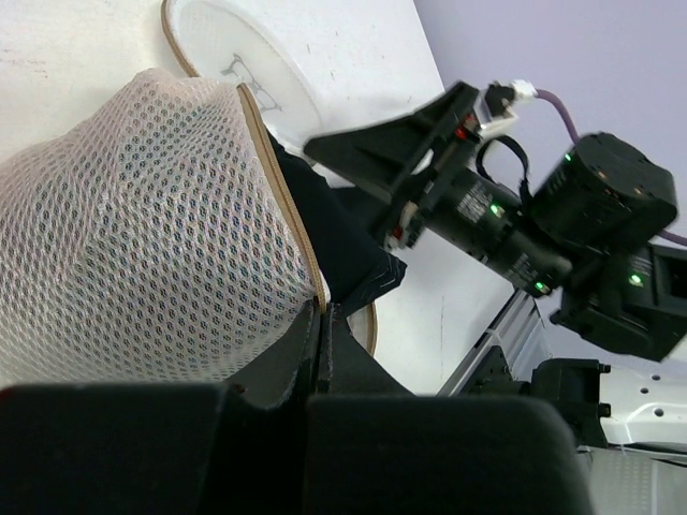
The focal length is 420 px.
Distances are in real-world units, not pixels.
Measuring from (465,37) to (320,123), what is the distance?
376 mm

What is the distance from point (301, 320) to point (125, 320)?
0.215ft

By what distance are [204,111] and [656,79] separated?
0.618m

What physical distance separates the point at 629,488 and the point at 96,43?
90.5cm

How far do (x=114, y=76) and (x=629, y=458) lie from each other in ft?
2.975

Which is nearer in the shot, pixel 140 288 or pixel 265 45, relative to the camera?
pixel 140 288

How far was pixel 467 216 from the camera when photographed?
30.8cm

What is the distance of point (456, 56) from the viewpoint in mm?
664

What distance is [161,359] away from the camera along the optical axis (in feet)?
0.485

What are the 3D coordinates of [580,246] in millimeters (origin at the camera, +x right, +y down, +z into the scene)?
(163, -10, 284)

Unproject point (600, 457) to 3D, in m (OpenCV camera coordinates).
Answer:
(0.469, 0.358, 0.754)

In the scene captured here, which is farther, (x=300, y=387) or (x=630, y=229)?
(x=630, y=229)

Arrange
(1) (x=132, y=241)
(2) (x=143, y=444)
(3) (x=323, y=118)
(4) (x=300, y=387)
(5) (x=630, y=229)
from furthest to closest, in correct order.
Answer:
1. (3) (x=323, y=118)
2. (5) (x=630, y=229)
3. (1) (x=132, y=241)
4. (4) (x=300, y=387)
5. (2) (x=143, y=444)

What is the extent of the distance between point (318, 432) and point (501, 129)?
13.97 inches

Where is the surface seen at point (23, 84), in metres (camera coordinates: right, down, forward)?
(-0.184, -0.102, 0.239)

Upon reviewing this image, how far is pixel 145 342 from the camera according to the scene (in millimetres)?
145

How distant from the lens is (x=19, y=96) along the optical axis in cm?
23.7

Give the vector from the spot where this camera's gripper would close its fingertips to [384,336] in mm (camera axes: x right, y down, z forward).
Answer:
(50, 60, 281)

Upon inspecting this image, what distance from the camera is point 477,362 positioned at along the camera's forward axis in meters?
0.547

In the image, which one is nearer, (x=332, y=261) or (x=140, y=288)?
(x=140, y=288)

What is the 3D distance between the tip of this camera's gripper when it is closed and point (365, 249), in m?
0.038

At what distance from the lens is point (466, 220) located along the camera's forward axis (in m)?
0.309

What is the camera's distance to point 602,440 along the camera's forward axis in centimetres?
39.8

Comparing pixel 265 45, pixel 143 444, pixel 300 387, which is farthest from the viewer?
pixel 265 45

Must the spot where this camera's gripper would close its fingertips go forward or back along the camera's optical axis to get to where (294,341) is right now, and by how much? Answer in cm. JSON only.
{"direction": "back", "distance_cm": 4.6}

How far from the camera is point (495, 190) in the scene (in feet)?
1.025

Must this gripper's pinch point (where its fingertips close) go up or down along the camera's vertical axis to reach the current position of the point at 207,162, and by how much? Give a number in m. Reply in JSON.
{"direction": "up", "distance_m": 0.051}
